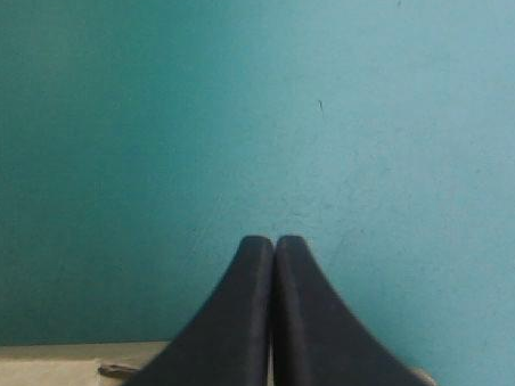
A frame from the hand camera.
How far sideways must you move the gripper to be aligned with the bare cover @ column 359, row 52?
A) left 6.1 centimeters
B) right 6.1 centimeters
B
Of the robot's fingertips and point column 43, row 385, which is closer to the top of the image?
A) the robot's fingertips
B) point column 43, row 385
A
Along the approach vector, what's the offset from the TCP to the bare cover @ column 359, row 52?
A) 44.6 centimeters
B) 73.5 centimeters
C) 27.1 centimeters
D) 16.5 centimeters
C
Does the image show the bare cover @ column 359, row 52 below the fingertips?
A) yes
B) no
B
